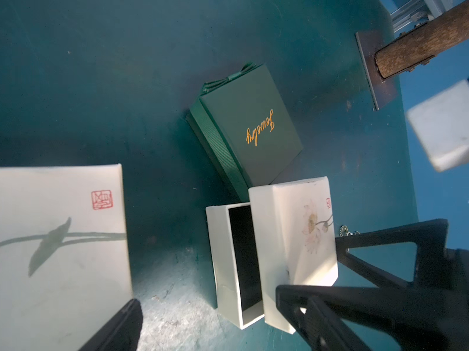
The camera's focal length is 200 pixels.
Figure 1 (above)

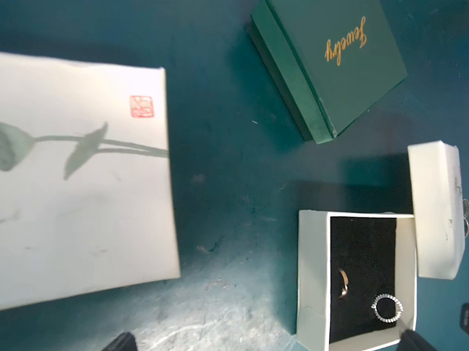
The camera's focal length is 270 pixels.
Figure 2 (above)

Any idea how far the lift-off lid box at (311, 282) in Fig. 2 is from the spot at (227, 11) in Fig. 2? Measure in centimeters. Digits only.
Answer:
16.7
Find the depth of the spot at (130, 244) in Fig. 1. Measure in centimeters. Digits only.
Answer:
12.9
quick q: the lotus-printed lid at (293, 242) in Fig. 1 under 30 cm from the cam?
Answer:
Yes
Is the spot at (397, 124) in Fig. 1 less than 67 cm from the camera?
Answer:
Yes
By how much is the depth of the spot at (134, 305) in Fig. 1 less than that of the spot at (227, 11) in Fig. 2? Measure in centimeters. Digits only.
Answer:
8.8
